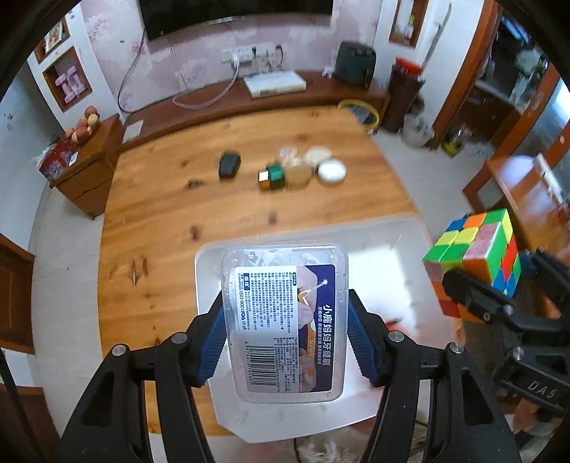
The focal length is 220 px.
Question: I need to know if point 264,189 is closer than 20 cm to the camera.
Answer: no

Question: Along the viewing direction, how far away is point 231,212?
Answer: around 36.5 cm

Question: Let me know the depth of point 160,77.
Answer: around 89.8 cm

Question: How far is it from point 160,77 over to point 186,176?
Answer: around 114.4 cm

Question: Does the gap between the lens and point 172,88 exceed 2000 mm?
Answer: no

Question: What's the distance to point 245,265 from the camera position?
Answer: around 9.4 cm

